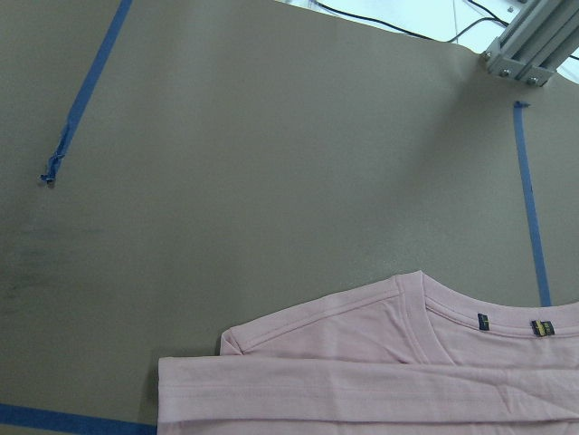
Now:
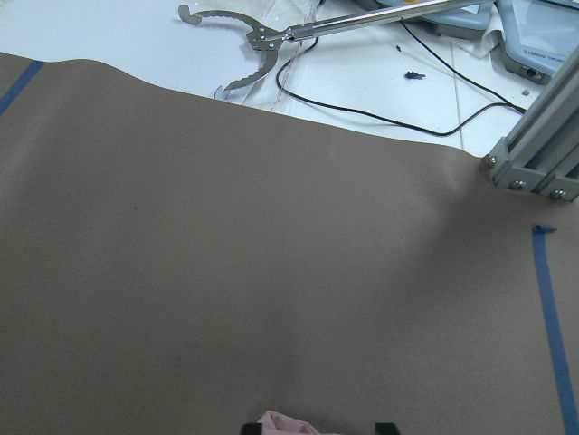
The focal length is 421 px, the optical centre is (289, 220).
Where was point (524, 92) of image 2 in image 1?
[509, 9]
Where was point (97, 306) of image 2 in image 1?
[233, 144]
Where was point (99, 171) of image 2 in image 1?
[210, 55]
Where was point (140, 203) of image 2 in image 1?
[245, 79]
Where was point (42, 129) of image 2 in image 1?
[161, 22]
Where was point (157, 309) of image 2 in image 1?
[272, 147]
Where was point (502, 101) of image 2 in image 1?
[491, 16]
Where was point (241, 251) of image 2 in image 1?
[319, 113]
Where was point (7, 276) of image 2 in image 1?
[169, 124]
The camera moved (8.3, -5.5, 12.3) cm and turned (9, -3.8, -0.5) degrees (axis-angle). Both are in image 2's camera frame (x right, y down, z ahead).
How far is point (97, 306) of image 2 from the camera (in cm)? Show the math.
Match in image 1: (233, 144)
Lens distortion: small
With the camera's turn undone = (233, 144) rotated by (-9, 3.8, 0.5) degrees = (262, 211)
Disparity in x = 262 − 97 = 165 px
Pixels from centre = 262 − 289 = -27 px
Depth = (focal length × move right − pixels from centre × move ahead) / disparity = (421 × 8.3 − (-27) × 12.3) / 165 = (3494.3 − (-332.1)) / 165 = 3826.4 / 165 = 23.2 cm
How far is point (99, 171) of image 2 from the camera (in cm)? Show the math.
Match in image 1: (210, 55)
Lens distortion: small
With the camera's turn undone = (210, 55) rotated by (-9, 3.8, 0.5) degrees = (243, 128)
Disparity in x = 243 − 99 = 144 px
Pixels from centre = 243 − 289 = -46 px
Depth = (focal length × move right − pixels from centre × move ahead) / disparity = (421 × 8.3 − (-46) × 12.3) / 144 = (3494.3 − (-565.8)) / 144 = 4060.1 / 144 = 28.2 cm
